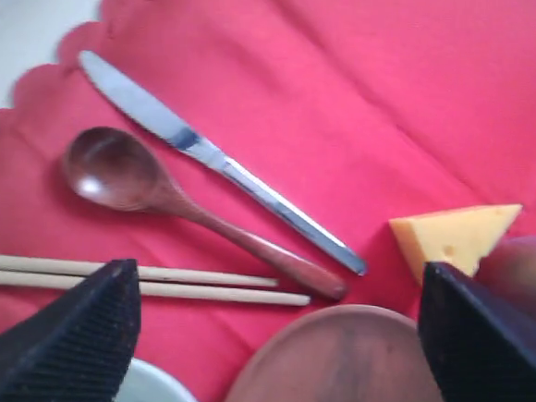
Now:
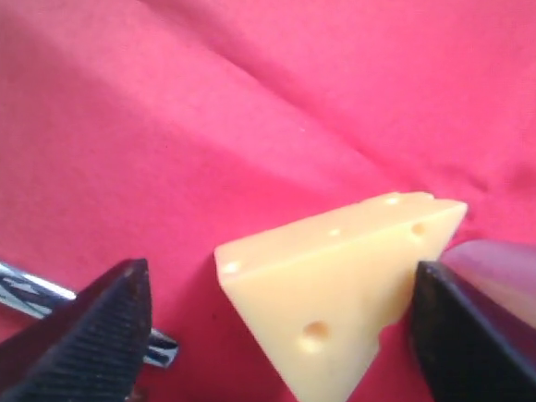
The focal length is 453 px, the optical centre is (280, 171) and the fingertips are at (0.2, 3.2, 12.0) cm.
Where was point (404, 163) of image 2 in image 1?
[483, 189]
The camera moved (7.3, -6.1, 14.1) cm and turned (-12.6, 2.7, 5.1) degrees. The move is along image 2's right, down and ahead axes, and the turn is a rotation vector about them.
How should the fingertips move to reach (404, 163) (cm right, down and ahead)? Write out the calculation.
In image 1: (483, 189)
Lens distortion: small
With the camera's turn undone = (483, 189) rotated by (12.6, -2.7, -5.1) degrees = (458, 72)
Shift in y = 72 - 163 = -91 px
Pixels from centre = 72 - 171 = -99 px
Depth = (focal length * move down - pixels from centre * move ahead) / shift = (453 * (-6.1) - (-99) * 14.1) / (-91) = (-2763.3 - (-1395.9)) / (-91) = -1367.4 / (-91) = 15.0 cm
Right of the camera = (x - centre x) * depth / focal length = (404 - 280) * 15.0 / 453 = 4.1 cm
Down from the camera = (y - centre y) * depth / focal length = (163 - 171) * 15.0 / 453 = -0.3 cm
From the fingertips = (right, down, depth) - fingertips = (4.1, -0.3, 15.0) - (0.2, 3.2, 12.0) = (3.9, -3.5, 3.0) cm
Between the fingers? no
